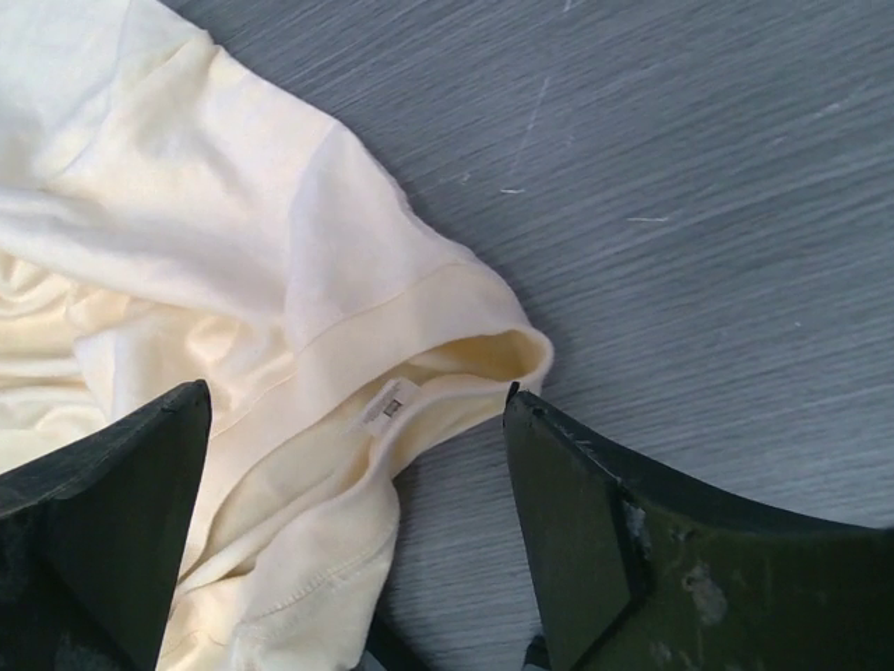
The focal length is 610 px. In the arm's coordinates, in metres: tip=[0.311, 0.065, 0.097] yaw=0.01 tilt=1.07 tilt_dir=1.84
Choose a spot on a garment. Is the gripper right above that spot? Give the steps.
Garment: pixel (133, 231)
Spot straight below the gripper: (439, 409)
Error right in the image ≈ -0.136 m
Error up in the image ≈ 0.077 m
Image right, in the arm's axes = (cos(yaw), sin(yaw)) = (cos(0.01), sin(0.01)) = (1.000, 0.010)
Image up, in the arm's axes = (-sin(yaw), cos(yaw)) = (-0.010, 1.000)
Move = error right * image right + error up * image up = -0.136 * (1.000, 0.010) + 0.077 * (-0.010, 1.000) = (-0.137, 0.076) m
New position = tip + move = (0.311, 0.065) + (-0.137, 0.076) = (0.174, 0.141) m
Length of the move = sqrt((-0.137)^2 + 0.076^2) = 0.157 m
Lined up (within 0.02 m)? 0.157 >= 0.02, so no
